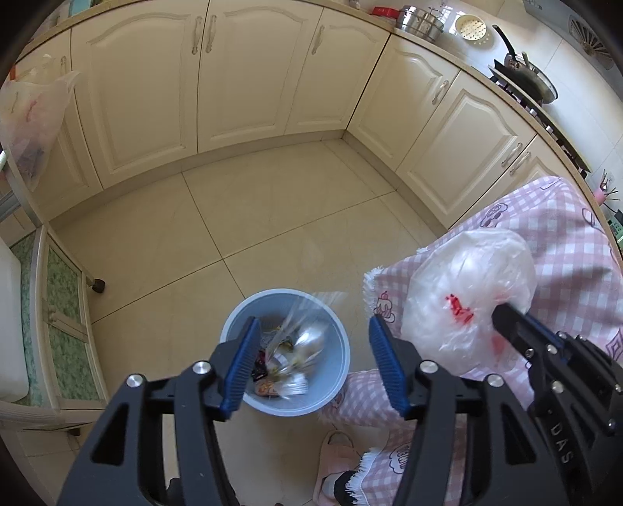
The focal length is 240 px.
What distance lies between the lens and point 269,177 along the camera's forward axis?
3.290ft

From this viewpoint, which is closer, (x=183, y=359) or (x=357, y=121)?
(x=183, y=359)

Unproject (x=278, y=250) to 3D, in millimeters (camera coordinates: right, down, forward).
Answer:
(-124, -34, 834)

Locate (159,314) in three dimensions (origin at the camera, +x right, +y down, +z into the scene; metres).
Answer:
(-0.468, 0.164, 0.604)

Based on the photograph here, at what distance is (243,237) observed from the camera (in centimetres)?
82.2

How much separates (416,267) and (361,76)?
1.14 metres

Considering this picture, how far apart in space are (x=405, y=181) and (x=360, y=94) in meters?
0.55

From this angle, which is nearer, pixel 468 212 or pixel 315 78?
pixel 315 78

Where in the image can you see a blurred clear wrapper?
[300,350]

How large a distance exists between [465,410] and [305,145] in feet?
4.38

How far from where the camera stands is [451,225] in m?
1.03

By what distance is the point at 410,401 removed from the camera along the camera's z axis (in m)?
0.06

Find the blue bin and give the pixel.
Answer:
[343, 350]

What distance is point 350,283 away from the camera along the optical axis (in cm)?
85.1

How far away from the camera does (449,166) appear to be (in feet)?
2.98

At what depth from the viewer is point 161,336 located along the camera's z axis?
577 millimetres

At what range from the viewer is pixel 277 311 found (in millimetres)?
522

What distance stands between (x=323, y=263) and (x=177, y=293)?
510mm

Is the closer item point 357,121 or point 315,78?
point 315,78
